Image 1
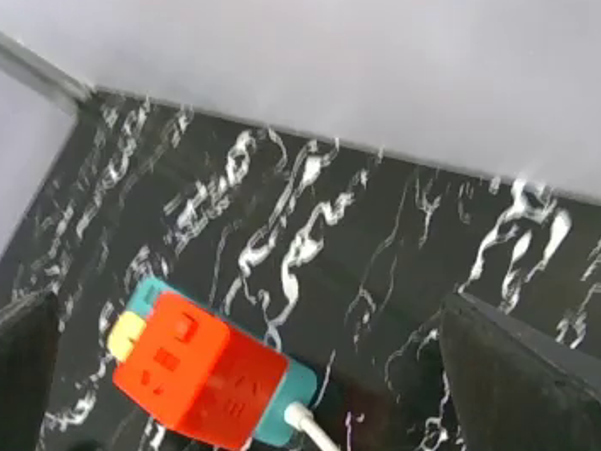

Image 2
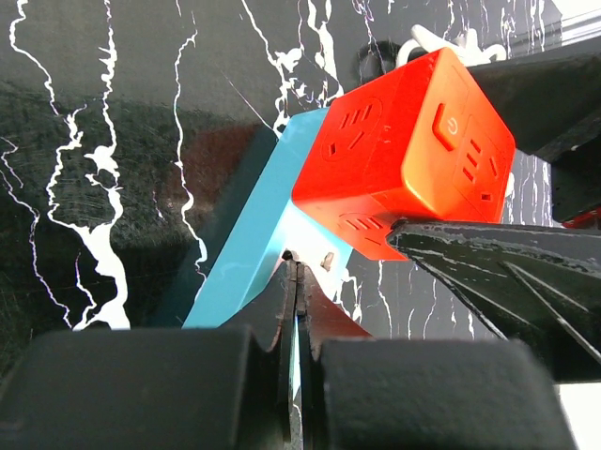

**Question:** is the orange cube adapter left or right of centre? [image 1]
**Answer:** Left

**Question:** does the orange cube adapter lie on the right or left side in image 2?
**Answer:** Right

